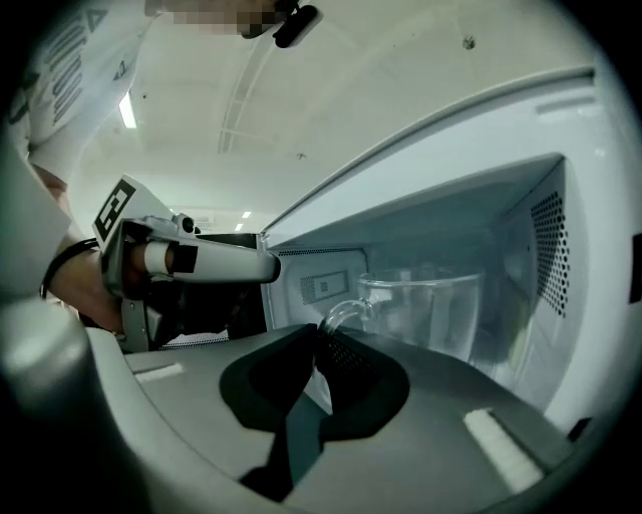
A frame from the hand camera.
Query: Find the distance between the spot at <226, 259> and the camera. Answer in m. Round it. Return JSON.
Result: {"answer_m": 0.10}
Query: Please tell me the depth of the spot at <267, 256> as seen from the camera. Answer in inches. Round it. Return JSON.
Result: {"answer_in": 5}
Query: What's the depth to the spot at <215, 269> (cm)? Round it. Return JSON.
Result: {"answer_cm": 10}
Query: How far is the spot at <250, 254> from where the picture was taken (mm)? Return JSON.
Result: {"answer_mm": 111}
